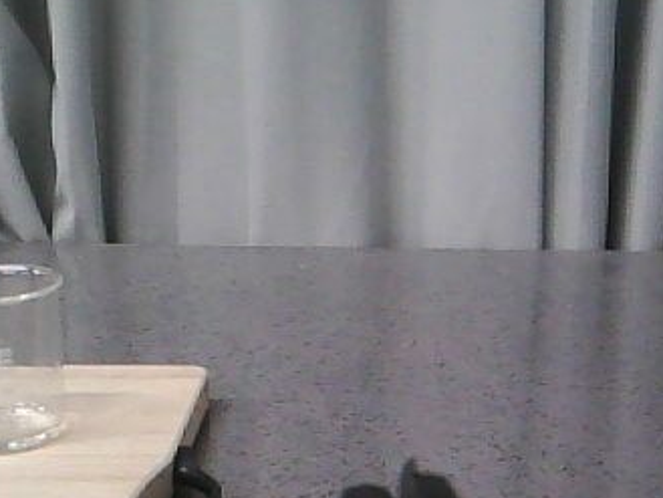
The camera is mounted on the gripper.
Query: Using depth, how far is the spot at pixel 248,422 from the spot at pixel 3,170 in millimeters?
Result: About 412 millimetres apart.
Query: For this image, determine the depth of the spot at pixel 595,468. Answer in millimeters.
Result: About 397 millimetres.
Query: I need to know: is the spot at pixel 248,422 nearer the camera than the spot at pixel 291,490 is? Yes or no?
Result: no
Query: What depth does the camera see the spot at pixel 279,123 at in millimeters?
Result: Somewhere near 763 millimetres.
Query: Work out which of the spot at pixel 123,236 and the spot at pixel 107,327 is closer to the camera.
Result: The spot at pixel 107,327 is nearer.
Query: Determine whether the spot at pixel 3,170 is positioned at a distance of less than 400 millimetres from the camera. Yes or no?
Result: no
